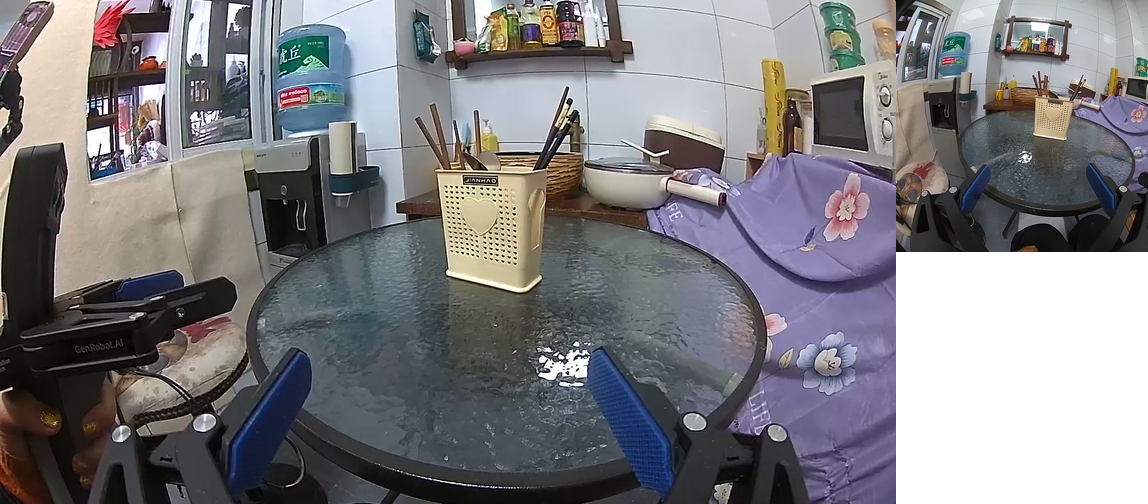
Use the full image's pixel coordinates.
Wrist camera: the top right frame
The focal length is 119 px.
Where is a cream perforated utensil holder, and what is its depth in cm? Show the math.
Position in the image: (1051, 118)
Edges: (1034, 115), (1069, 121)
Size in the image = sqrt((1069 - 1034)^2 + (121 - 115)^2) = 36 px
Real size: about 13.0 cm
Depth = focal length * real size / size in the image = 119 * 13.0 / 36 = 43.0 cm
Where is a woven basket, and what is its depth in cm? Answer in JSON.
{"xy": [1023, 95], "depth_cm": 96.2}
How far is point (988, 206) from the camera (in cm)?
76.3
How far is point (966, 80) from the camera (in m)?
0.71
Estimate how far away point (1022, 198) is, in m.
0.20
